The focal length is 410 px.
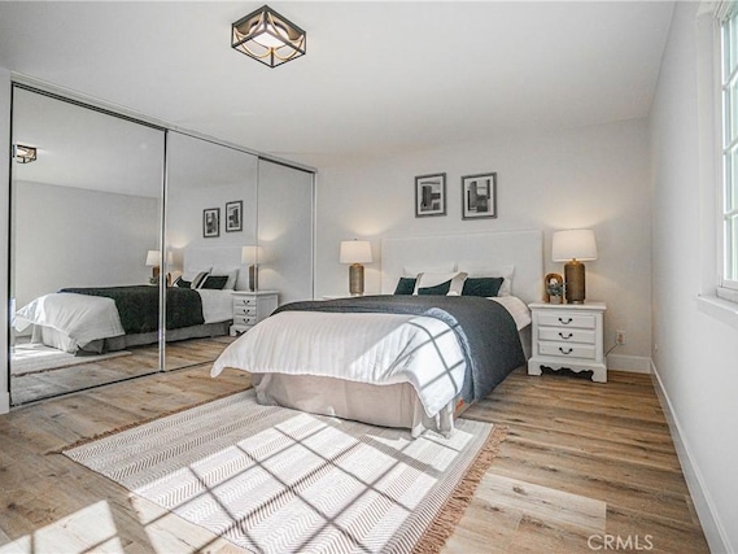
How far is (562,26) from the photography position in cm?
232

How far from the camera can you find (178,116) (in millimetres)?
3710

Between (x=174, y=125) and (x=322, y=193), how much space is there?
207cm

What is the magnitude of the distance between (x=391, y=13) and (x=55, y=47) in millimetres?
2103

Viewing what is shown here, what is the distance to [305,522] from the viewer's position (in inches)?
60.4

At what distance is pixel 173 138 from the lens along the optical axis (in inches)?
156

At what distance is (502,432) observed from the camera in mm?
2317

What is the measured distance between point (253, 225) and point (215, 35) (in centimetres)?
237

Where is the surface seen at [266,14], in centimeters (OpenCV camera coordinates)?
(-54, -140, 221)

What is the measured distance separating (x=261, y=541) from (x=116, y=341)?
2.84m

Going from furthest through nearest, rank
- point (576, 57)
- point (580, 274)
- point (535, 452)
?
point (580, 274) → point (576, 57) → point (535, 452)

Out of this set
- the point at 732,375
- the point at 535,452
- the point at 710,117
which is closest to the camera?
the point at 732,375

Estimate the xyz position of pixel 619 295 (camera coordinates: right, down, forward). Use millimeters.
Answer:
(2356, 171, 3726)

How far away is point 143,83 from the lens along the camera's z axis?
3.11 m

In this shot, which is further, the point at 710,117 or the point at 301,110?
the point at 301,110

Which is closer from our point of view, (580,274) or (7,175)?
(7,175)

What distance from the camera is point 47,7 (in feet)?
7.38

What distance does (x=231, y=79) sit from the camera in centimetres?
306

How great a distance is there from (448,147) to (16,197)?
3846 millimetres

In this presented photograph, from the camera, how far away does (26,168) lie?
305 cm

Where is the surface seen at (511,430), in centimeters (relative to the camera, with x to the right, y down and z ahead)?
(84, 90, 236)

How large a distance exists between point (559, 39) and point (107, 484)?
3.38 metres

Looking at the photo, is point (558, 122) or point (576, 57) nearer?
point (576, 57)
